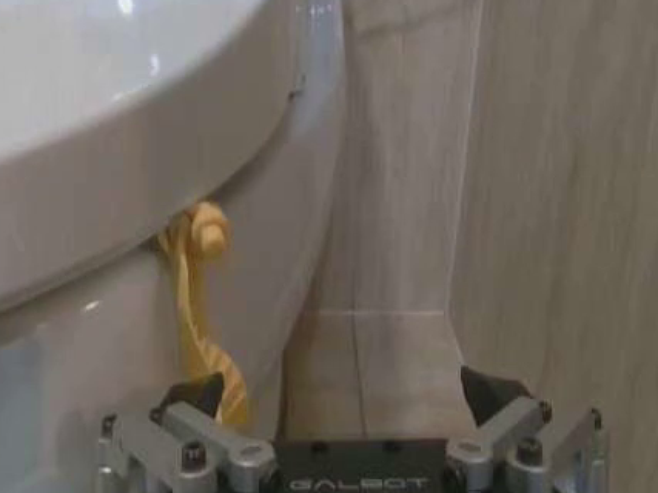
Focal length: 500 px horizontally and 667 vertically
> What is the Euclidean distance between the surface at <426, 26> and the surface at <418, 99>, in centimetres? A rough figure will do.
Roughly 9cm in a straight line.
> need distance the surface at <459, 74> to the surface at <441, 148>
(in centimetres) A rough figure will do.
They're about 9cm apart.
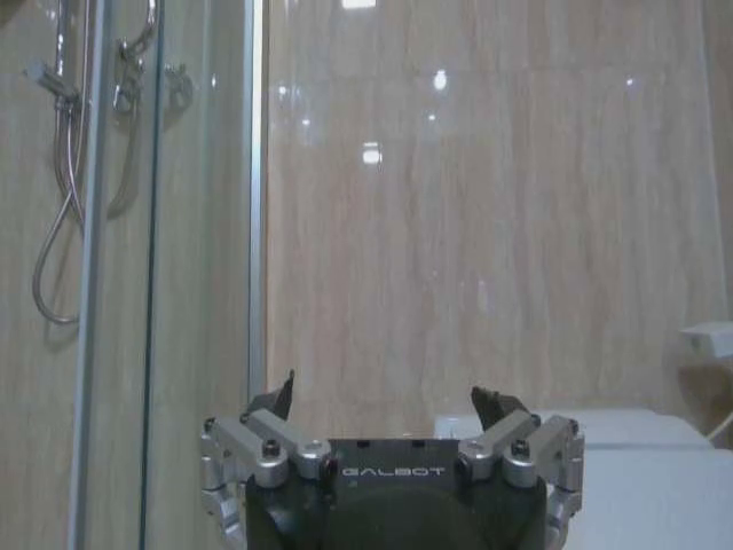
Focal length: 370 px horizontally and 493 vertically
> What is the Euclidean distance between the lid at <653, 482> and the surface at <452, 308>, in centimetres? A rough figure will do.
Roughly 45cm in a straight line.
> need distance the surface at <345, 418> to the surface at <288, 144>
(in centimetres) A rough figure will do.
They're about 53cm apart.
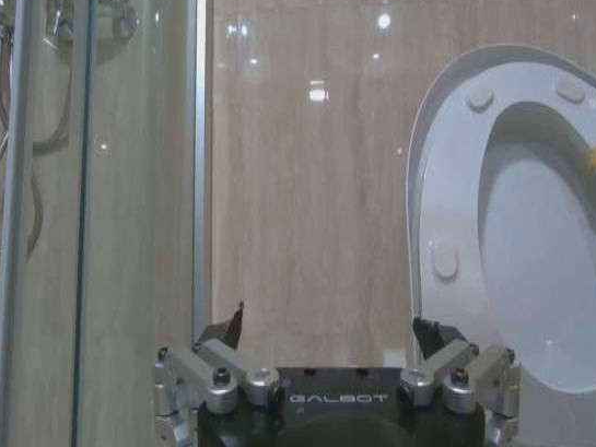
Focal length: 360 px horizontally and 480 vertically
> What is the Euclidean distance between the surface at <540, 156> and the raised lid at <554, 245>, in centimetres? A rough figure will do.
Roughly 11cm in a straight line.
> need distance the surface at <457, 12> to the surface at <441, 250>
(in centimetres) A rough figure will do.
They're about 61cm apart.
